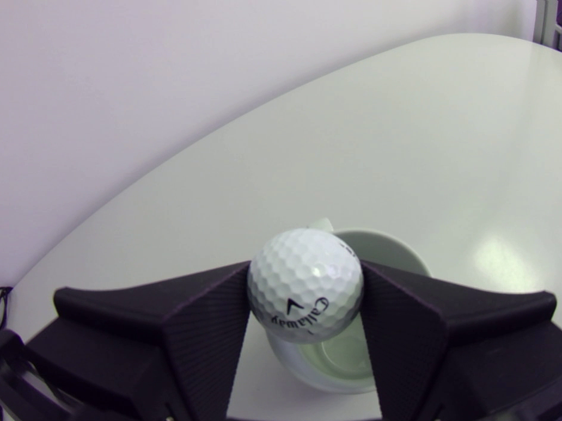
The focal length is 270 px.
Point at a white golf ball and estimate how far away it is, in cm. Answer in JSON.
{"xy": [305, 273], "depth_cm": 10.0}
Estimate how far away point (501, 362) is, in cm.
3.9
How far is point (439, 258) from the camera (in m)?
0.216
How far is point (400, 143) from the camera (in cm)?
31.8
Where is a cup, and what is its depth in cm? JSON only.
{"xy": [329, 365], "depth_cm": 17.3}
